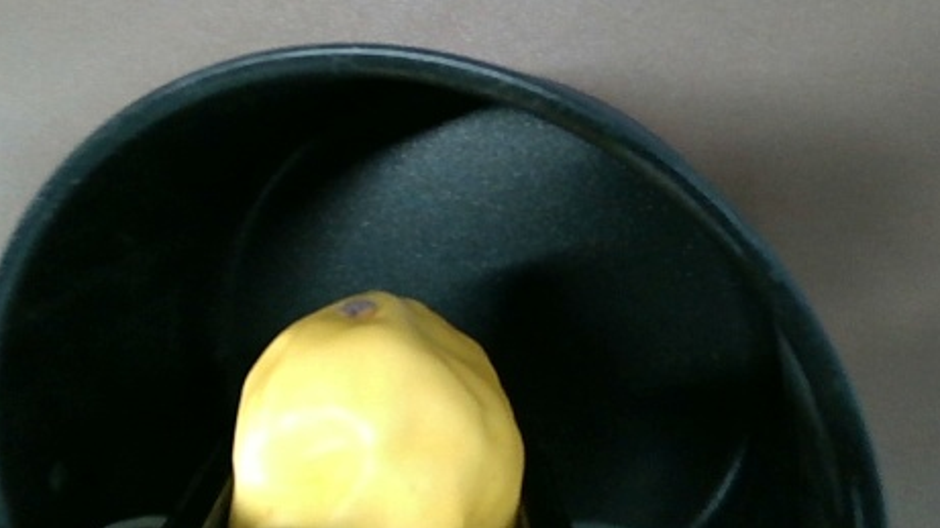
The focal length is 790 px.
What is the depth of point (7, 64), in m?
0.248
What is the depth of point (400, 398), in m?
0.117
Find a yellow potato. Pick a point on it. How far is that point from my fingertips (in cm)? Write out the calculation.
Where the fingertips would meet: pixel (385, 482), depth ≈ 16.4 cm
Yellow potato: pixel (376, 441), depth ≈ 11.4 cm
Ahead = object depth − fingertip depth = 11.4 − 16.4 = -5.0 cm
Right of the fingertips ≈ 0.2 cm
Down from the fingertips ≈ -2.4 cm
Straight-line distance = √(ahead² + right² + down²) = √((-5.0)² + 0.2² + (-2.4)²) = 5.5 cm
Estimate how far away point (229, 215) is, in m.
0.202
